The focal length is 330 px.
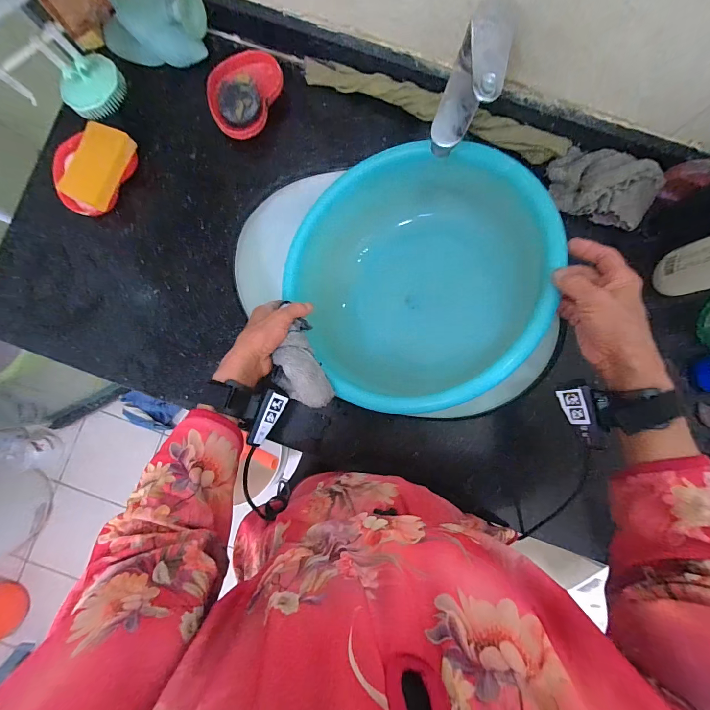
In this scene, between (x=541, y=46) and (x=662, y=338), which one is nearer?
(x=541, y=46)

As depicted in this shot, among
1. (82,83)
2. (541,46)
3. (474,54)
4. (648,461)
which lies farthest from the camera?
(82,83)

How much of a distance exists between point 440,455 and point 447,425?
4.3 cm

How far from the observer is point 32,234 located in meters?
0.50

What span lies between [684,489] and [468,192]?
406 millimetres

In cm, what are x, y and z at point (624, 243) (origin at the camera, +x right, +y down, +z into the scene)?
(41.0, -17.0, 50.4)

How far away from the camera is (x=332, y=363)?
0.56 meters

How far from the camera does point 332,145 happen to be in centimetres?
49.8

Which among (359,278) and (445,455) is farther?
(359,278)

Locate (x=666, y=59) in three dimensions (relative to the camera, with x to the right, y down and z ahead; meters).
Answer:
(0.331, -0.315, 0.352)

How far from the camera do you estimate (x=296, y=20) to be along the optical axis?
1.510 feet

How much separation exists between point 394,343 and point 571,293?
10.93 inches

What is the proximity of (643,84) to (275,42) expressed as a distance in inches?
19.21

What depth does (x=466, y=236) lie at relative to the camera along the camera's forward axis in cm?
49.4

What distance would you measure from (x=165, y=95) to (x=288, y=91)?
0.19 metres

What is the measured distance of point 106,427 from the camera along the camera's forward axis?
1.49 m

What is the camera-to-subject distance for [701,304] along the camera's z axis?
0.46 metres

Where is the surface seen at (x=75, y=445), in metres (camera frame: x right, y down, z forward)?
(-1.215, 0.394, 1.436)

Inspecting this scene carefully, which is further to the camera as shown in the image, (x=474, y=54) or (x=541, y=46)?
(x=541, y=46)

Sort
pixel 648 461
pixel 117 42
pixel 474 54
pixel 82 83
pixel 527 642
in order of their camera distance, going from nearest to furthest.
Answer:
1. pixel 527 642
2. pixel 648 461
3. pixel 474 54
4. pixel 82 83
5. pixel 117 42

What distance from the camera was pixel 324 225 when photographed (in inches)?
19.96

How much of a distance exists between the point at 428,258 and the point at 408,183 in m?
0.11

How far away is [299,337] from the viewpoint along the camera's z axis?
41.5 centimetres
